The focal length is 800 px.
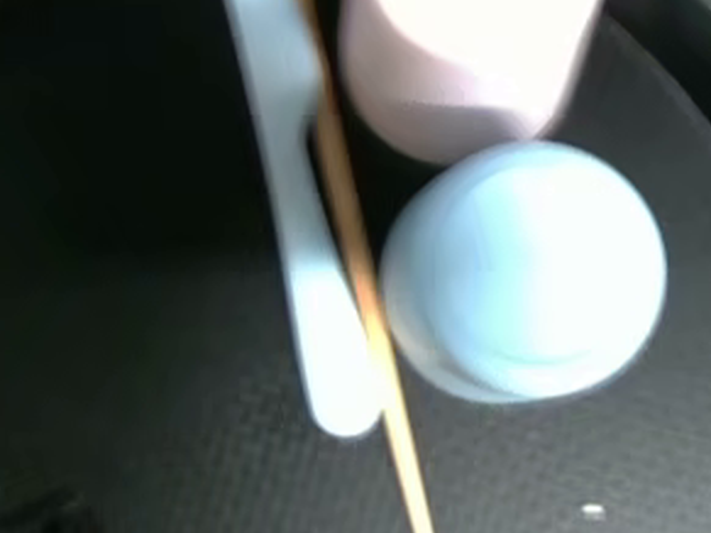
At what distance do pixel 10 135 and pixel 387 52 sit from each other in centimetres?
13.3

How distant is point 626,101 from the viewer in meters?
0.254

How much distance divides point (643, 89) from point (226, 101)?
5.40 inches

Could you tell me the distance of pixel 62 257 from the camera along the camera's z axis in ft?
0.854

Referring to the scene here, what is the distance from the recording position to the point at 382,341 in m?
0.249

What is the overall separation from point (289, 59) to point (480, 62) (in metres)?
0.087

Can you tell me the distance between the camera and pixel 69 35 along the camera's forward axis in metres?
0.265

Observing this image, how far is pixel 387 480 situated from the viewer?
25.0cm

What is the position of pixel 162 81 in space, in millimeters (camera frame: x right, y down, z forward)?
(-60, -59, 262)

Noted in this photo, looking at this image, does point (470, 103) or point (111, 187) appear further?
point (111, 187)

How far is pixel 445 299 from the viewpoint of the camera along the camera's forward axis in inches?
6.79

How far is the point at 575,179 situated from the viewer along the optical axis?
17.0 centimetres

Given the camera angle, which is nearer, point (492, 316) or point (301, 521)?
point (492, 316)

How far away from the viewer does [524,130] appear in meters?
0.224

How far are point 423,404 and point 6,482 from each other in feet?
0.415

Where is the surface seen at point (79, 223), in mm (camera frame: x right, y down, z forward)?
(-84, -13, 261)

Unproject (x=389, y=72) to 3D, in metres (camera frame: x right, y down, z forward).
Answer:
(0.009, -0.050, 0.204)

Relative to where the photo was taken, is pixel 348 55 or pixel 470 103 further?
pixel 348 55

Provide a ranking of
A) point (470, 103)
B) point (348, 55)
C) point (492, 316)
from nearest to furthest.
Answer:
point (492, 316) → point (470, 103) → point (348, 55)

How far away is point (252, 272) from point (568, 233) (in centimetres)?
11.7

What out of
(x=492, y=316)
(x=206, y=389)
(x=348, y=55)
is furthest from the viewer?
(x=206, y=389)

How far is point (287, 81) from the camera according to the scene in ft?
0.828

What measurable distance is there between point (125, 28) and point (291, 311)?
105mm
